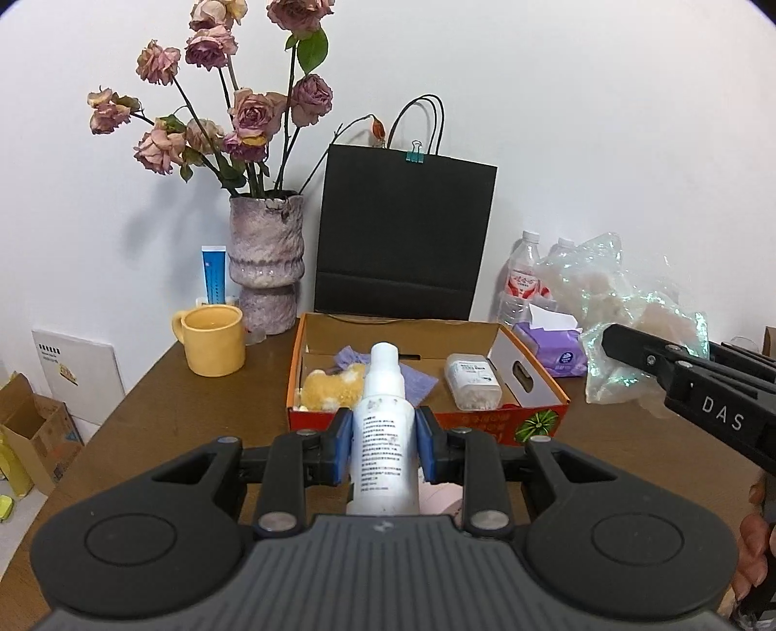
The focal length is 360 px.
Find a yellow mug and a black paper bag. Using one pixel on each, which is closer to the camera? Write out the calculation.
Yellow mug: at (214, 347), depth ≈ 47.2 cm
Black paper bag: at (403, 238), depth ≈ 53.9 cm
Compare the depths: 47.2 < 53.9
Closer: yellow mug
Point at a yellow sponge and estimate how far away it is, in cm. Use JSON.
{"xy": [335, 389], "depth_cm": 42.0}
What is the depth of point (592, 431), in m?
0.46
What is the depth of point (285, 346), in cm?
59.7
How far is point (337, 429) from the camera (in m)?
0.12
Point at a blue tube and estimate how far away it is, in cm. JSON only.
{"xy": [215, 274], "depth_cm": 59.2}
